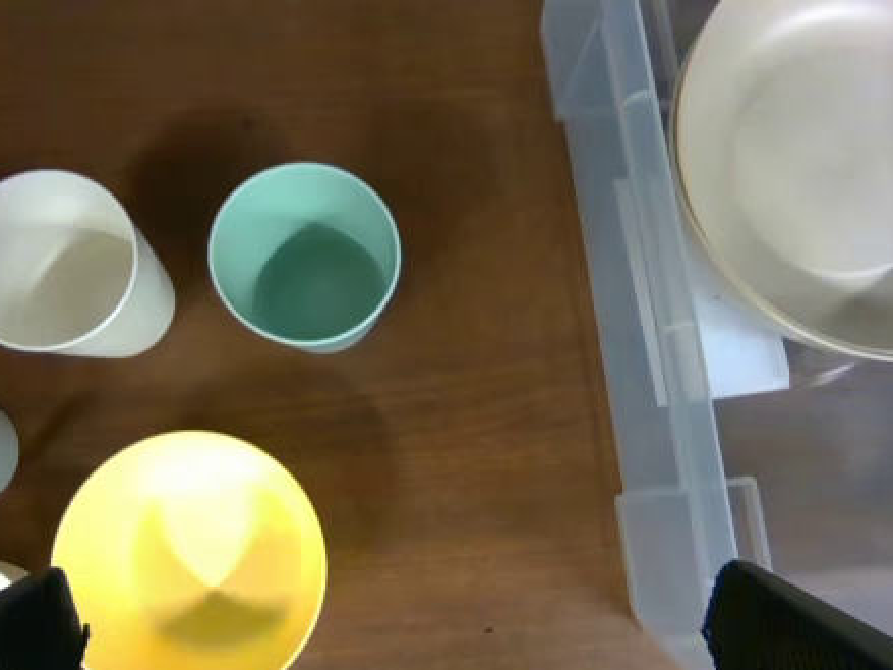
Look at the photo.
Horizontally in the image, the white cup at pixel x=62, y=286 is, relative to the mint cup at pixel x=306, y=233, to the left.
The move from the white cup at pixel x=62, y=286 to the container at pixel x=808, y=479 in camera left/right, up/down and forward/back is 382mm right, 99mm down and 6mm forward.
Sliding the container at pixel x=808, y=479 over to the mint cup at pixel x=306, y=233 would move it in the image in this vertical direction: up.
